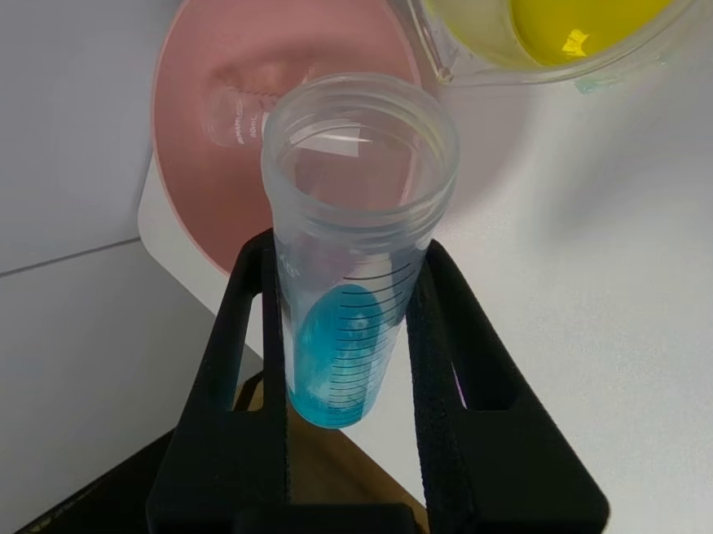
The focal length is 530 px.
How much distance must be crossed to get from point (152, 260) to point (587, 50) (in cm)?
36.4

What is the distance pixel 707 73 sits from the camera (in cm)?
22.0

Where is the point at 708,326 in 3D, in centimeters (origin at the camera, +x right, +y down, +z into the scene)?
(14.9, 2.6, 24.1)

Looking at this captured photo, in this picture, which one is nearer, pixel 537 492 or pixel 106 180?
pixel 537 492

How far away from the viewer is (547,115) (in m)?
0.25

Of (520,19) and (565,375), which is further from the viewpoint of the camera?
(565,375)

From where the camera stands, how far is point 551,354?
27.7 centimetres

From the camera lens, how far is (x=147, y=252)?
436 millimetres

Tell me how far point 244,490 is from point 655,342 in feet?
0.78

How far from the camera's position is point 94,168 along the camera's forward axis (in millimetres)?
334

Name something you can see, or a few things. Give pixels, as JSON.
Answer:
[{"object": "beaker", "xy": [474, 51]}]

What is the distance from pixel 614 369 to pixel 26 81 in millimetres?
331

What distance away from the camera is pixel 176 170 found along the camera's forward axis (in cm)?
26.9

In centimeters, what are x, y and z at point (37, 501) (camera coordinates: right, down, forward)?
(-32.4, 23.9, 49.8)

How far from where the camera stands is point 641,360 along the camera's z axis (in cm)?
25.7

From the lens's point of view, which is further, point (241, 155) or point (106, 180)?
point (106, 180)

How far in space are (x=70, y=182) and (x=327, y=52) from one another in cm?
18.8

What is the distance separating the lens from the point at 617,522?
28.2 cm
